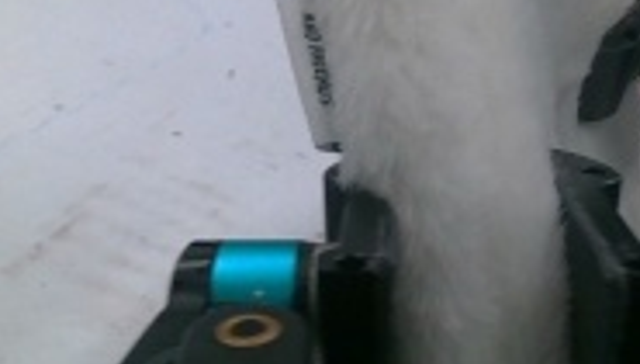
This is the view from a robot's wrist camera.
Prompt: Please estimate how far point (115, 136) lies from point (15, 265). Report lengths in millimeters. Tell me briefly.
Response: The distance from point (115, 136) to point (15, 265) is 71 mm.

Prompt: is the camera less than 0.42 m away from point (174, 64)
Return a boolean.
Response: True

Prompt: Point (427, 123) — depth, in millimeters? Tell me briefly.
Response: Looking through the camera, point (427, 123) is about 101 mm away.

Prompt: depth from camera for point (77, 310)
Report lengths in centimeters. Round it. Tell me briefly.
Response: Point (77, 310) lies at roughly 21 cm from the camera.

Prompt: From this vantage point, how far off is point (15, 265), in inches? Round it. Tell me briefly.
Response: Measured from the camera, point (15, 265) is 9 in away.

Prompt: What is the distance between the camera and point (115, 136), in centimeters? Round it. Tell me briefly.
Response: The z-distance from the camera to point (115, 136) is 27 cm.

